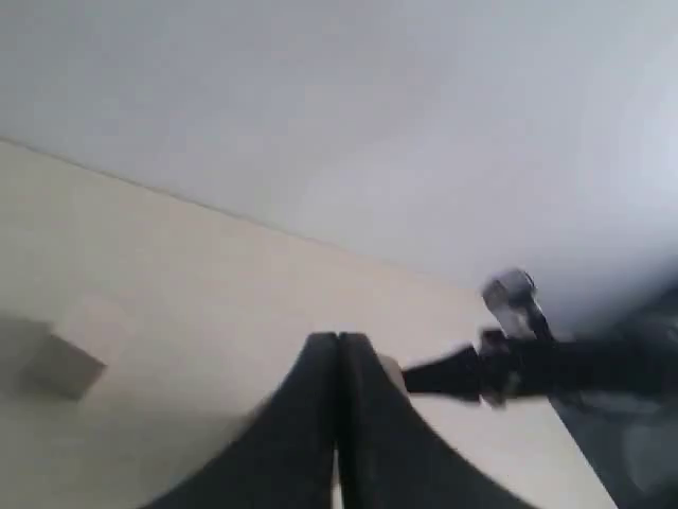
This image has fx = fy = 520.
### Between the point at [301, 17] and the point at [564, 186], what's the distance (cm)? Answer in JSON.
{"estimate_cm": 56}

### Estimate the distance from the camera to the point at [564, 186]. In cm, please. Answer in JSON.
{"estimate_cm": 87}

### Please compute the straight-line distance between the point at [551, 83] and the point at [124, 444]. In cm, please. Answer in JSON.
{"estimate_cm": 64}

### Quick one: depth of the point at [462, 106] (cm)? Answer in JSON.
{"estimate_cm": 67}

